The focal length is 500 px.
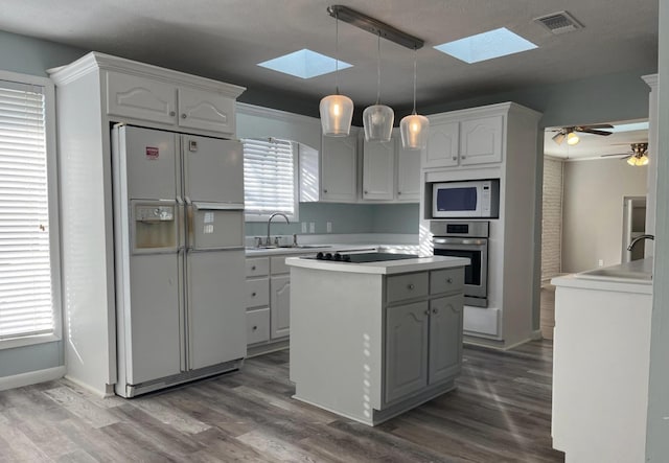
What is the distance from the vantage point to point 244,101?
4.83m

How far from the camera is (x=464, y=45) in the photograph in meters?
3.95

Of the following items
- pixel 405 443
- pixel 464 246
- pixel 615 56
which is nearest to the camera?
pixel 405 443

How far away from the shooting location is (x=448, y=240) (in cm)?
479

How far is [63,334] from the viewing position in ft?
11.9

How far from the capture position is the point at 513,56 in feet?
12.8

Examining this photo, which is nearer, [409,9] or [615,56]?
[409,9]

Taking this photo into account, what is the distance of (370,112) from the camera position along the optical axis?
3.01 meters

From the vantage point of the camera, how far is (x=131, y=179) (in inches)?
124

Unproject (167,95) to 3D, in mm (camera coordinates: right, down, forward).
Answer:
(-1122, -915, 3371)

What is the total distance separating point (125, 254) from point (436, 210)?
2.93 metres

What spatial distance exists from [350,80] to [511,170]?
1.67m

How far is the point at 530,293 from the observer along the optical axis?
15.8 ft

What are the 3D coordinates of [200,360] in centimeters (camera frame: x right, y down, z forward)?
(-95, 91, 354)

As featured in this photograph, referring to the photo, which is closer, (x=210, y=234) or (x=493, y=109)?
(x=210, y=234)

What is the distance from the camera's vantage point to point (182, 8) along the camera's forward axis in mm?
3004

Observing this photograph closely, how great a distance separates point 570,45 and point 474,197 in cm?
149

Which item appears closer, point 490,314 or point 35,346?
point 35,346

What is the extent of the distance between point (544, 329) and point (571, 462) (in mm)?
3317

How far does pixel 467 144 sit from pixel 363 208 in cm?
181

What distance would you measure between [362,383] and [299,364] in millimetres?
497

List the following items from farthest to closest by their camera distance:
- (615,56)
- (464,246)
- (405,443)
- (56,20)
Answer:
(464,246) > (615,56) > (56,20) > (405,443)

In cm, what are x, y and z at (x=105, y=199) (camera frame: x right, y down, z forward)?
(-145, -21, 317)
